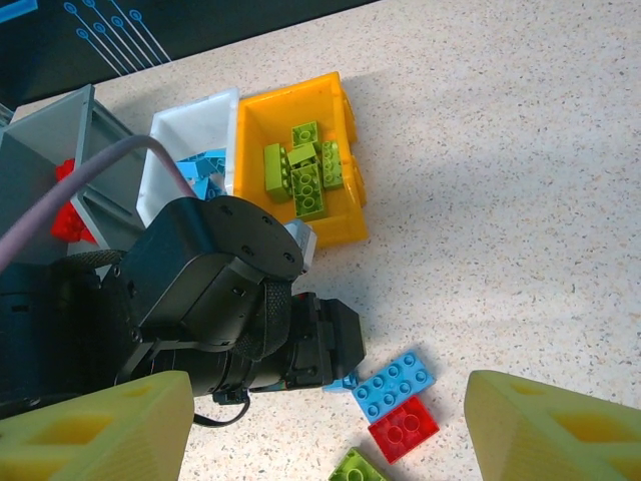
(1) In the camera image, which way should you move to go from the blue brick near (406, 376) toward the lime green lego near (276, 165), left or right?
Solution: left
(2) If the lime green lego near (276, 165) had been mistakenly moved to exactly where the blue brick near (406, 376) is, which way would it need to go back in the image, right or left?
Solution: left
